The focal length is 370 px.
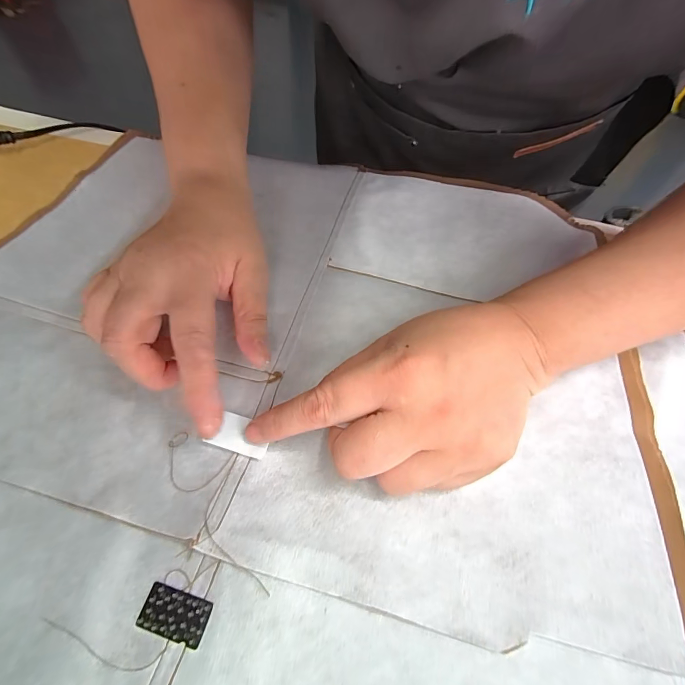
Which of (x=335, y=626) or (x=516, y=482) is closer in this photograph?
(x=335, y=626)

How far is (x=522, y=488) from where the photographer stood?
187mm

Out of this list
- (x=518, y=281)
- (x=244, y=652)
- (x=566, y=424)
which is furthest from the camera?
(x=518, y=281)

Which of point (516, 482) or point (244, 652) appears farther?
point (516, 482)

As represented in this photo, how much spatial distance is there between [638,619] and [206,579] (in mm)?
183

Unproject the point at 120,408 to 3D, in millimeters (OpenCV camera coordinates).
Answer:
(-122, 36, 203)

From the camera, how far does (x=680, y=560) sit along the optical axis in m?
0.17

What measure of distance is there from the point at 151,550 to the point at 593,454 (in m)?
0.22

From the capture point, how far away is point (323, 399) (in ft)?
0.55

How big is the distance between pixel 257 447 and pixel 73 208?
0.795ft

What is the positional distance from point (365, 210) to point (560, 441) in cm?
21.3

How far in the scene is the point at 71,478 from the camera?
0.18 metres

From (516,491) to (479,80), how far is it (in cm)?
23.0

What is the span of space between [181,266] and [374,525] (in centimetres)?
15.9

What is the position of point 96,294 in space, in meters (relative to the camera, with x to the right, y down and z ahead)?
(-0.130, -0.025, 0.195)

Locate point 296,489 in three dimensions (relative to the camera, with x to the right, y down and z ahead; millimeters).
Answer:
(-23, 73, 183)

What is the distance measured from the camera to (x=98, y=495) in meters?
0.18

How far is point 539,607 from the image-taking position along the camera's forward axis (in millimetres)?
157

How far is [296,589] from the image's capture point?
15.9cm

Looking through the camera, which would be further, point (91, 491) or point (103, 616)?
point (91, 491)

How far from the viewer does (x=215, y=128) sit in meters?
0.24

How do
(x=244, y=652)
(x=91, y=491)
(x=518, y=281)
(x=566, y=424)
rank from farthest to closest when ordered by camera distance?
(x=518, y=281)
(x=566, y=424)
(x=91, y=491)
(x=244, y=652)

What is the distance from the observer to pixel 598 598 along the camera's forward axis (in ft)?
0.52
